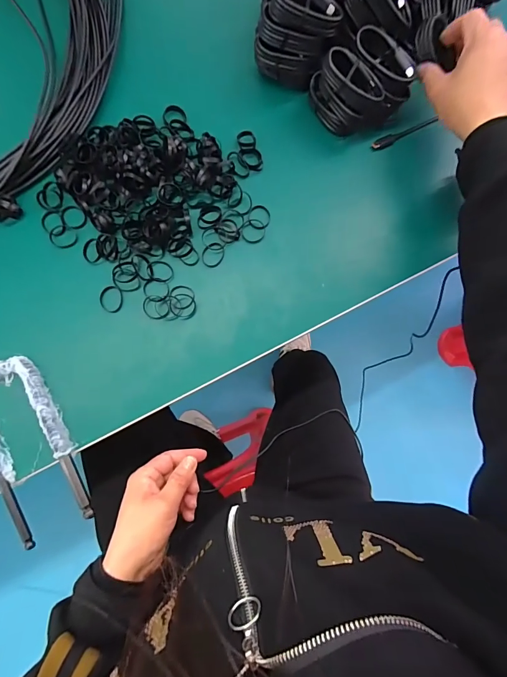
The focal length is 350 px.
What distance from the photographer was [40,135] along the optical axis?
0.376 metres

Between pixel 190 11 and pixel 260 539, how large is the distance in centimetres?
58.7

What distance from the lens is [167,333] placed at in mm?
382

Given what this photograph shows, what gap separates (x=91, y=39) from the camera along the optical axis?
16.30 inches

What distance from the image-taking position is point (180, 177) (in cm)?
39.9

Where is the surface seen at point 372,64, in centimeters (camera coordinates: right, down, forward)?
(12.4, -28.6, 36.9)

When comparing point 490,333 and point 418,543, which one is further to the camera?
point 490,333

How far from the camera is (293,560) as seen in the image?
24.2 cm

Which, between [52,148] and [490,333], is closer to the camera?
[490,333]

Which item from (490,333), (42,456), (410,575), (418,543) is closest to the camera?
(410,575)

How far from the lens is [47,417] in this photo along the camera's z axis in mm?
351

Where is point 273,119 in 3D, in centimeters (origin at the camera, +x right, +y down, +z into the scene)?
(2.3, -26.2, 42.2)

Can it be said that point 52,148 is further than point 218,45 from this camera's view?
No

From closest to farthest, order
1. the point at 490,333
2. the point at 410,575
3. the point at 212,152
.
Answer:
the point at 410,575
the point at 490,333
the point at 212,152

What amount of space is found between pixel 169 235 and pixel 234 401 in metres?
0.691

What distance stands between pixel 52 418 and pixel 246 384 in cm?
68.8

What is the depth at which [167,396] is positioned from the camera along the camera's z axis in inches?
14.57

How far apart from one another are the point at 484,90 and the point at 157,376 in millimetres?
409

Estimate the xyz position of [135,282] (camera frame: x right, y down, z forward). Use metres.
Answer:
(-0.128, -0.061, 0.383)

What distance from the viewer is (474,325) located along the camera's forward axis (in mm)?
333

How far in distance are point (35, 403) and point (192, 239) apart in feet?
0.764

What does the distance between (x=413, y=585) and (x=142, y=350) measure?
12.01 inches

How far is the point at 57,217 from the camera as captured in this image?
39.2cm
